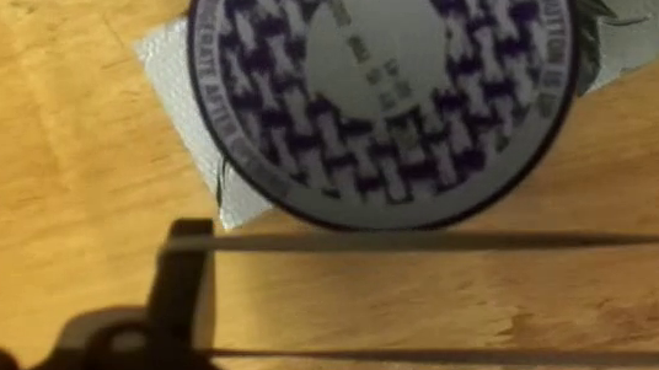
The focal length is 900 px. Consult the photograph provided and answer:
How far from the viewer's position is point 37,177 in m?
0.302

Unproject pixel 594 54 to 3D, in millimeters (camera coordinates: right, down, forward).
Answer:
(79, -39, 271)

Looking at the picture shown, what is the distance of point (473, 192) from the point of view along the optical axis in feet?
0.632

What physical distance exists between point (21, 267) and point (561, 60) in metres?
0.207

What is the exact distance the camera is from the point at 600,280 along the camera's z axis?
0.292 metres

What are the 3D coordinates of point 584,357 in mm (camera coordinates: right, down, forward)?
(81, 54, 296)

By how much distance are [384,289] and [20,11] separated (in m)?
0.150

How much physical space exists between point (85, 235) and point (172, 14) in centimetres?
8.2

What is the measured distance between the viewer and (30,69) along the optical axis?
29.3cm

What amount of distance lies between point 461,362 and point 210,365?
19.9 centimetres

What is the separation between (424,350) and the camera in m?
0.304

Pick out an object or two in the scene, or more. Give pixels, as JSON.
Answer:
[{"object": "thin grey rubber band", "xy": [454, 241]}]

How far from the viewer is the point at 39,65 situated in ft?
0.959

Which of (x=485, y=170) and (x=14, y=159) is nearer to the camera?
(x=485, y=170)

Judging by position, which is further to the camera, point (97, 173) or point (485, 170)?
point (97, 173)

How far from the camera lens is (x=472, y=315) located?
300mm

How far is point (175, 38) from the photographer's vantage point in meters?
0.284
